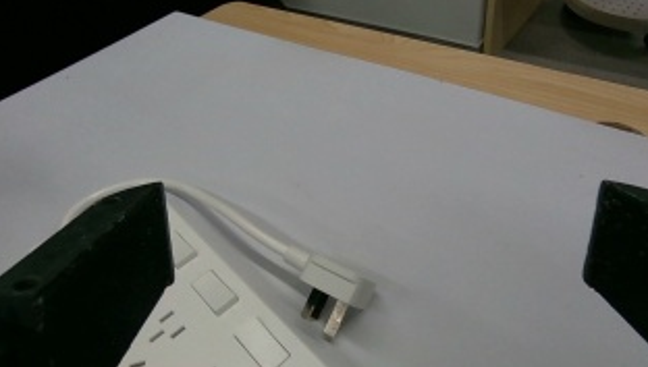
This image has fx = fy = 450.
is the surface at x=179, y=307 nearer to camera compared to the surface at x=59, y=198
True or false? true
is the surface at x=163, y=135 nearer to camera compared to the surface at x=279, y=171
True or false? false
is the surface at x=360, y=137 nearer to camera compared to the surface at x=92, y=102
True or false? true
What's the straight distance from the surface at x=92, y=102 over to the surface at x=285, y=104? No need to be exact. ~21 cm
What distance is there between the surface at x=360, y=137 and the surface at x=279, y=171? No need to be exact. ~7 cm
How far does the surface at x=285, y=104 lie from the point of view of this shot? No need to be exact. ~41 cm
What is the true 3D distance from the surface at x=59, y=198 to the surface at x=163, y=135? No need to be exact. ~10 cm
